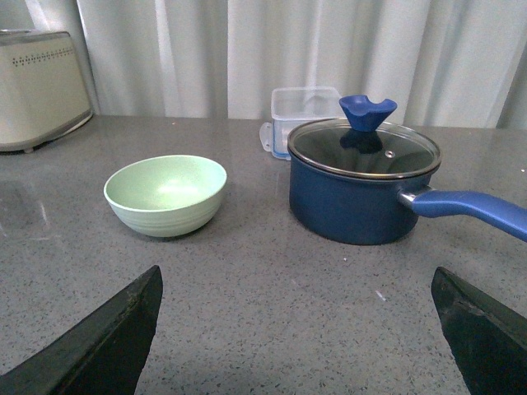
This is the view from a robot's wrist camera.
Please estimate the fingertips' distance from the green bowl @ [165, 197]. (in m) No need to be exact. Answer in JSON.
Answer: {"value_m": 0.35}
